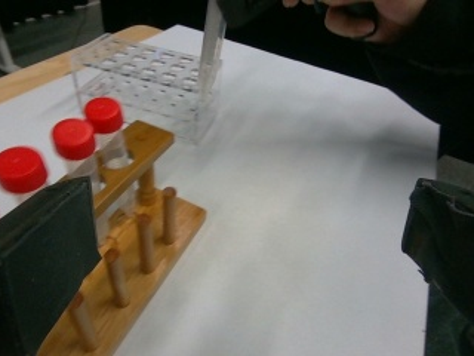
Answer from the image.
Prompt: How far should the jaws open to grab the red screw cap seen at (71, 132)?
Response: about 1.9cm

